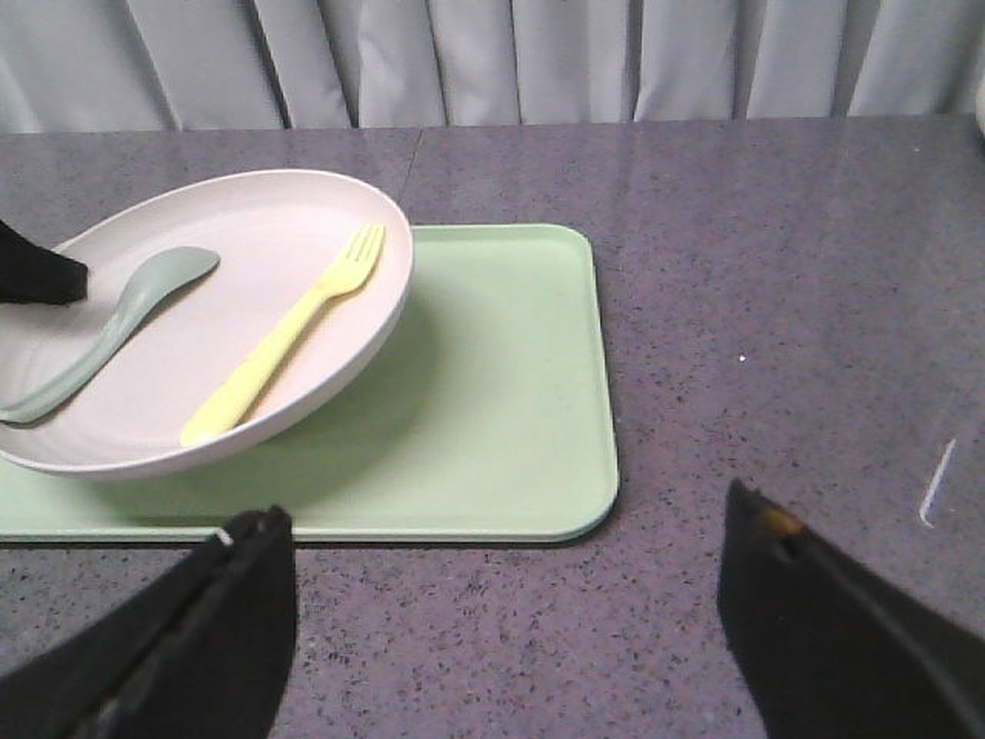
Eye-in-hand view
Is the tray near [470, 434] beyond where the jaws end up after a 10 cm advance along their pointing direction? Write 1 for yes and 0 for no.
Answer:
1
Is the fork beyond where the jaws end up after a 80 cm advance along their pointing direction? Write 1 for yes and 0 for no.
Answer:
0
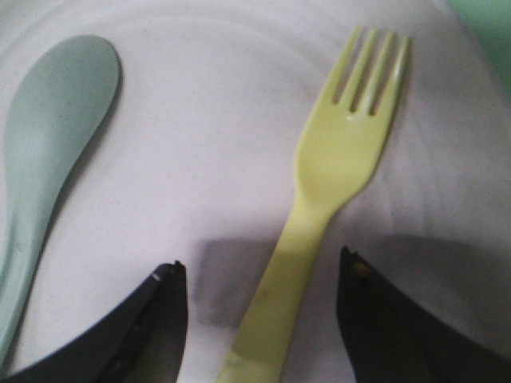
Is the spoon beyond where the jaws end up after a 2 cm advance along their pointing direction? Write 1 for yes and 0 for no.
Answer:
1
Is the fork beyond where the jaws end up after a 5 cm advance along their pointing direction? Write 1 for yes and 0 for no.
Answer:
0
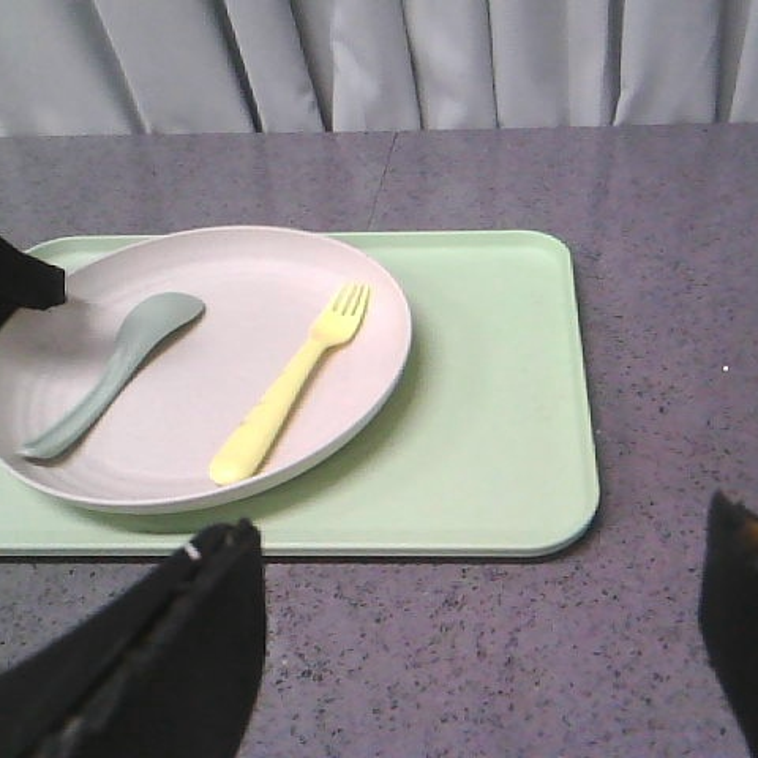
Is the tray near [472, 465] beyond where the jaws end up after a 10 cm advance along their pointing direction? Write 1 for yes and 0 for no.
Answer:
1
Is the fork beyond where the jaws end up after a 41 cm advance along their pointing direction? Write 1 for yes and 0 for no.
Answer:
0
